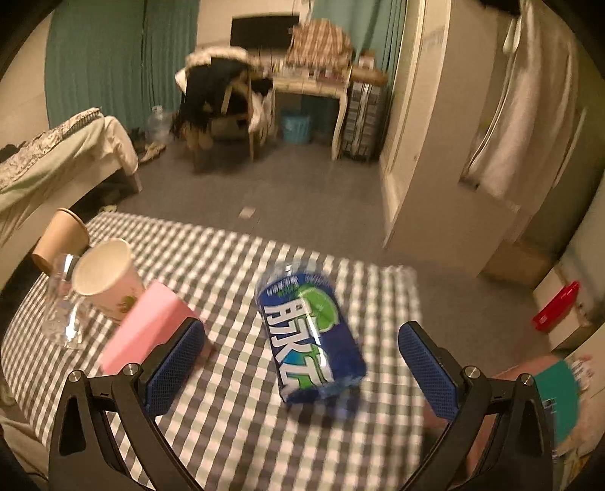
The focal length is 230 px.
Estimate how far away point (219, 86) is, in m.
1.02
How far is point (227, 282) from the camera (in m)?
0.26
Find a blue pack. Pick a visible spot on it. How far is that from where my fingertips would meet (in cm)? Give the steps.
Where the fingertips would meet: at (303, 317), depth ≈ 12.9 cm
Blue pack: at (311, 336), depth ≈ 14.8 cm
Forward = object depth − fingertip depth = 14.8 − 12.9 = 1.9 cm
Right of the fingertips ≈ 0.5 cm
Down from the fingertips ≈ 1.8 cm
Distance = √(forward² + right² + down²) = √(1.9² + 0.5² + 1.8²) = 2.7 cm
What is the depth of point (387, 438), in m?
0.14
